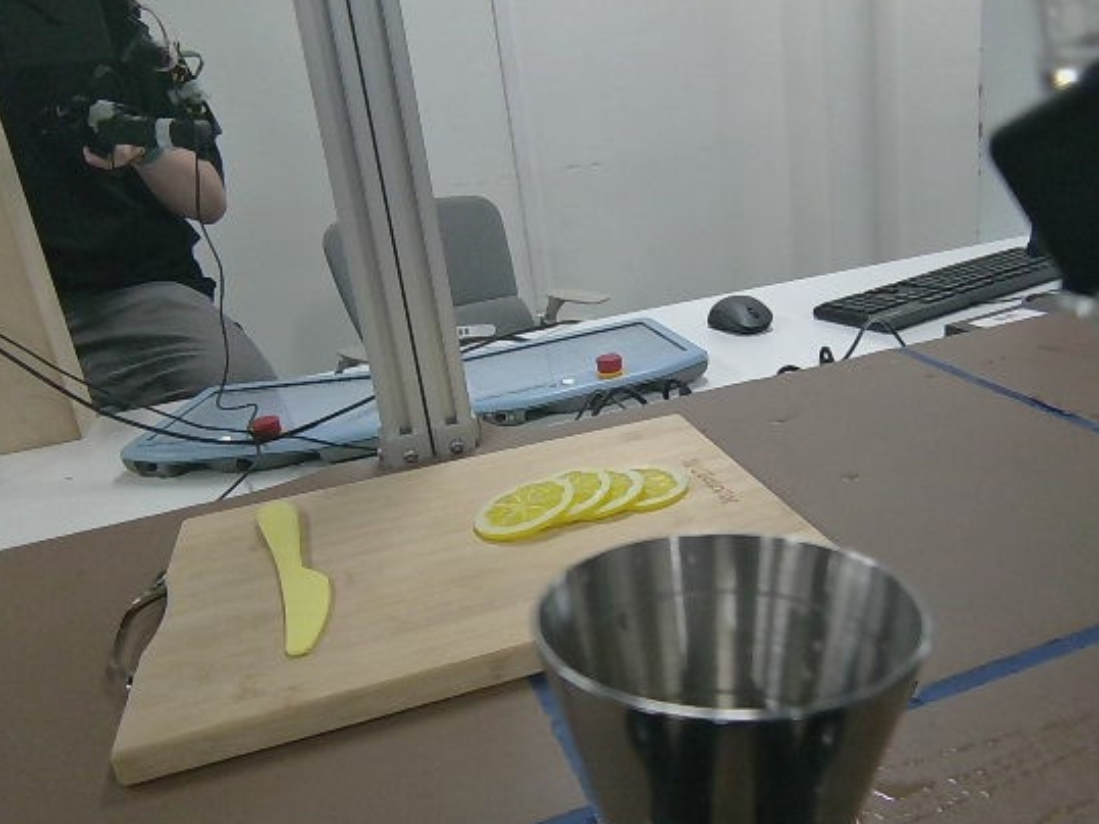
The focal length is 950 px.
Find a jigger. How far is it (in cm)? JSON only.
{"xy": [730, 674], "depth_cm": 14.4}
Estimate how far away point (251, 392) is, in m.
1.151
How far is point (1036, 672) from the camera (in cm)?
39.0
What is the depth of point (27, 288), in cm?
110.0
